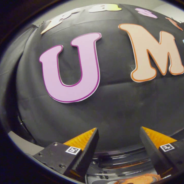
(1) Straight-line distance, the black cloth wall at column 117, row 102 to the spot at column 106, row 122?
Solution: approximately 107 mm
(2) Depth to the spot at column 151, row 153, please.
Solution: approximately 50 mm
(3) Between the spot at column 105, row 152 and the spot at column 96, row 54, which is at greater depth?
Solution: the spot at column 105, row 152
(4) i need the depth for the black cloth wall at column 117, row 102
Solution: approximately 292 mm
